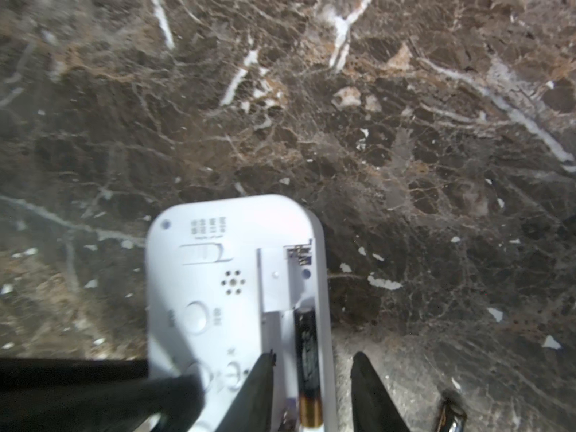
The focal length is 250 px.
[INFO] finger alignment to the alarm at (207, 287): Left: 4.3 cm, then up: 2.1 cm
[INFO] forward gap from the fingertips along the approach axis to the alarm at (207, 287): 1.7 cm
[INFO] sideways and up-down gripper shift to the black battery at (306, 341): Left: 0.2 cm, then up: 0.5 cm
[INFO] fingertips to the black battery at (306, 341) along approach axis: 0.6 cm
